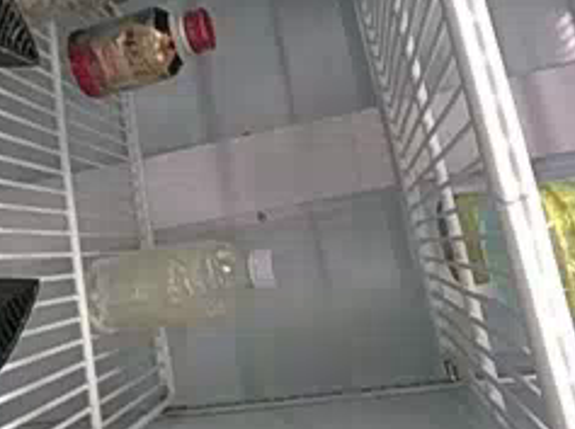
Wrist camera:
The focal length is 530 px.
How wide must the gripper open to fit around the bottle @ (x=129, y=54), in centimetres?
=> 5.7 centimetres.
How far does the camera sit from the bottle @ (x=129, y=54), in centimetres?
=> 44.9 centimetres.
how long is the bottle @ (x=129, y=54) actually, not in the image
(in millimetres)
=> 127 millimetres.
